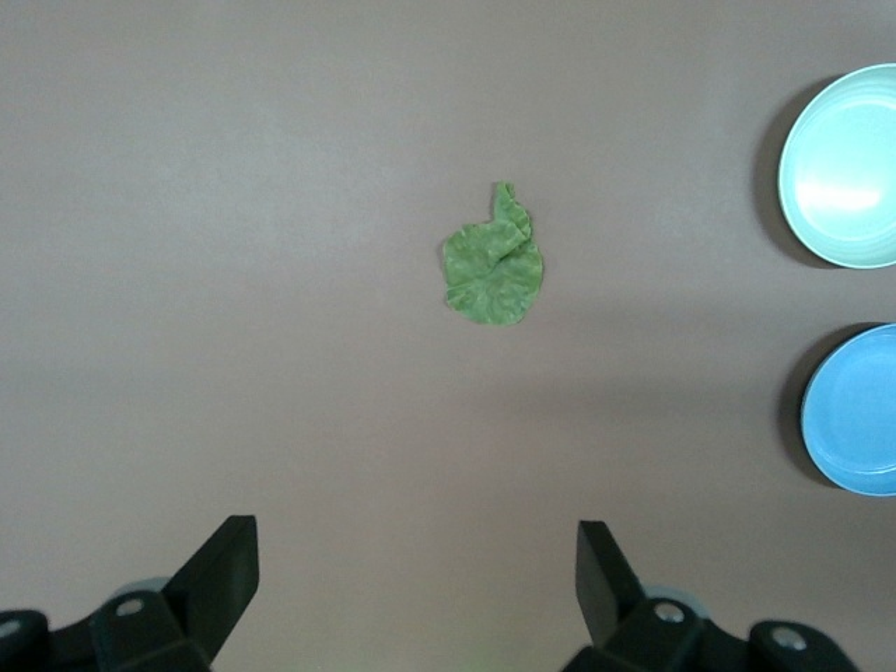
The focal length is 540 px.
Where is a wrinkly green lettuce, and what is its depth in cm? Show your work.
Pixel: (493, 258)
Endpoints: (444, 258), (538, 250)
Apparent size = sqrt((538 - 444)^2 + (258 - 250)^2) = 94 px
Real size ≈ 10.0 cm
Depth = focal length * real size / apparent size = 540 * 10.0 / 94 = 57.4 cm
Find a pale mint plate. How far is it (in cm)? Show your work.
Pixel: (837, 157)
Endpoints: (837, 80), (837, 263)
Apparent size = 263 - 80 = 183 px
Real size ≈ 18.1 cm
Depth = focal length * real size / apparent size = 540 * 18.1 / 183 = 53.4 cm
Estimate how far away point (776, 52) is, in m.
0.547
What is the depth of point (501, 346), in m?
0.600
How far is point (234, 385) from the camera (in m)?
0.606
